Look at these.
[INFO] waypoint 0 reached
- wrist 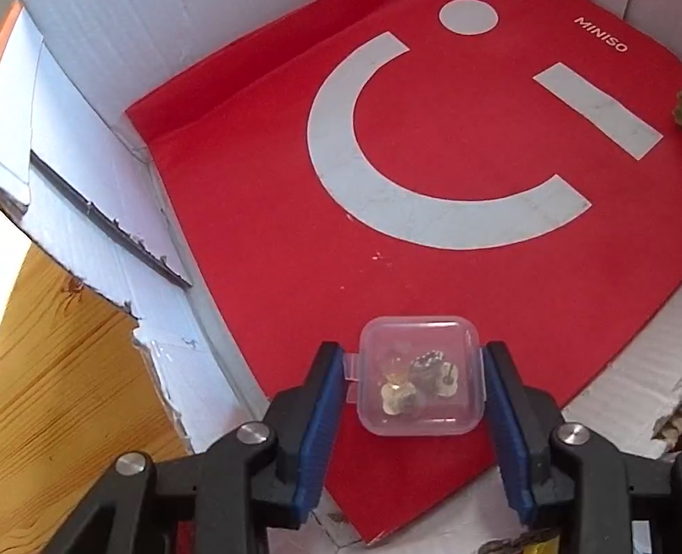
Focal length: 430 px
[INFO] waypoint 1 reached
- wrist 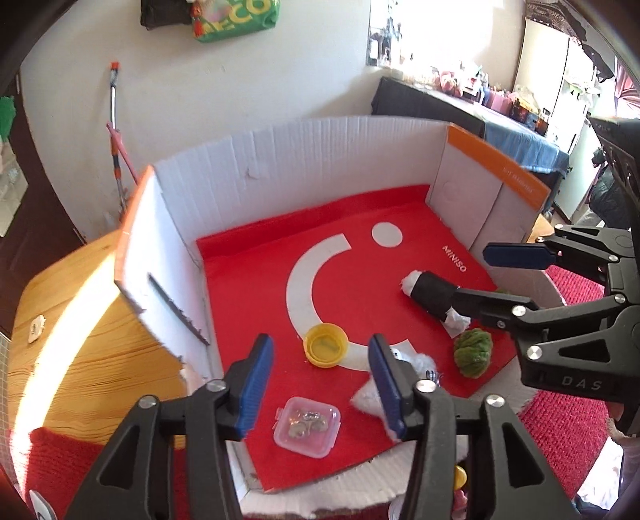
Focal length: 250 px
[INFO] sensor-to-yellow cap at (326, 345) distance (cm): 16.5
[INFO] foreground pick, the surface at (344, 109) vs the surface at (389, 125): surface at (389, 125)
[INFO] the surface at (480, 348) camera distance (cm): 13.9
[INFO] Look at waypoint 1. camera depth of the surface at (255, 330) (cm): 17.7
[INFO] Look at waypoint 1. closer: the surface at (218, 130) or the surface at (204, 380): surface at (204, 380)
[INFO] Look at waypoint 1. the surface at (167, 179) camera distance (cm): 14.2
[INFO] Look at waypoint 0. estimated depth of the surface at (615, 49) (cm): 16.4
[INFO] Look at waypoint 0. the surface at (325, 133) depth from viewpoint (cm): 17.7
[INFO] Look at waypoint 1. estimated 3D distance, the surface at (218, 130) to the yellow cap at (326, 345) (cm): 114.7
